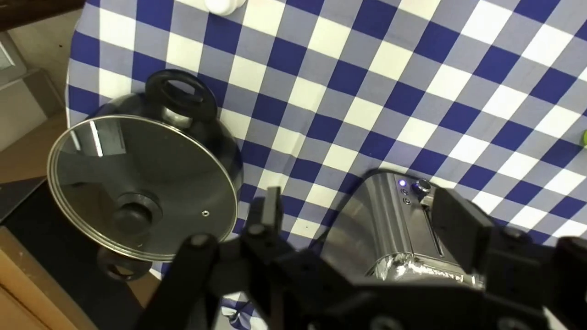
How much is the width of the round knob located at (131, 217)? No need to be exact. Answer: 5 centimetres
